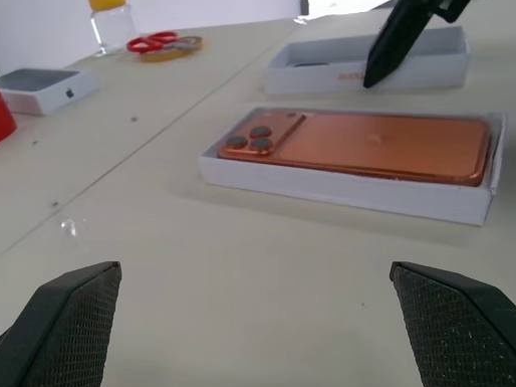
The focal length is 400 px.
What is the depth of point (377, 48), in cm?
32.1
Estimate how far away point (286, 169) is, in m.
0.239
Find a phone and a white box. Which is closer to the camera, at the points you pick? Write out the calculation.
Phone: at (285, 135), depth ~ 27.0 cm
White box: at (457, 203), depth ~ 19.5 cm
Comparison: 19.5 < 27.0
Closer to the camera: white box
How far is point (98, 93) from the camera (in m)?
0.522
